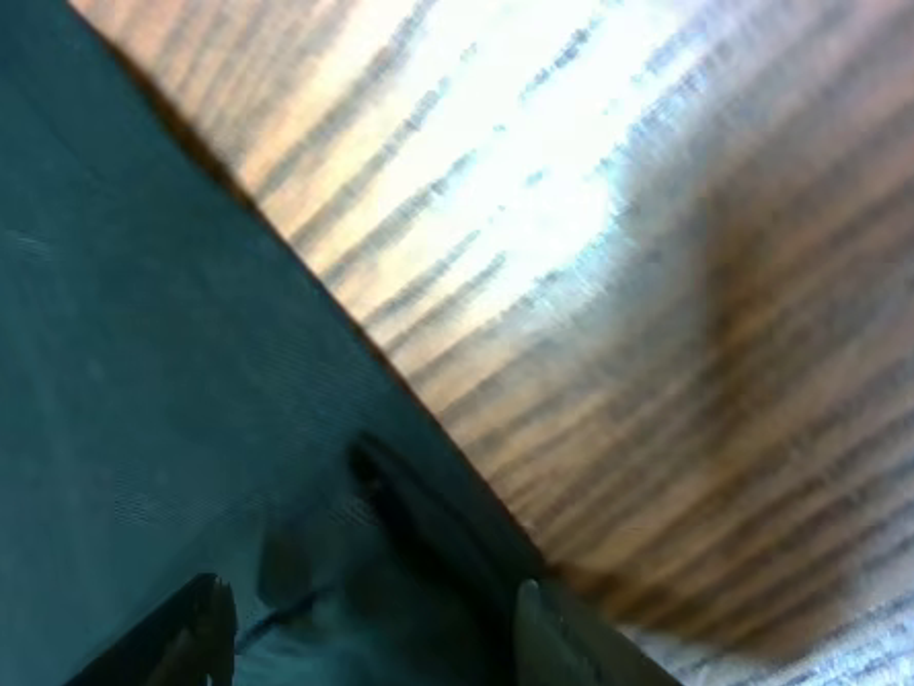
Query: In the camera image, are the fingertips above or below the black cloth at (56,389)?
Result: below
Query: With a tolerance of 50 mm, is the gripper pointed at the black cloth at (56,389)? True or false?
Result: false
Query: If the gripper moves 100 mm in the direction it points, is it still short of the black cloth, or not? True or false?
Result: false
